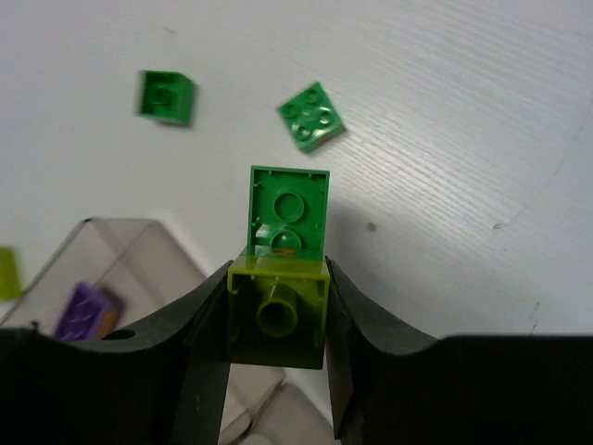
Input: What's the depth of the purple lego in this frame? (Unit: inches)
Output: 10.1
Input: Tell me the width of the green brick at pixel [311, 120] in the real world. (Unit: inches)
Output: 1.2
Input: please estimate depth for the green brick at pixel [311, 120]
(Unit: inches)
Output: 8.5
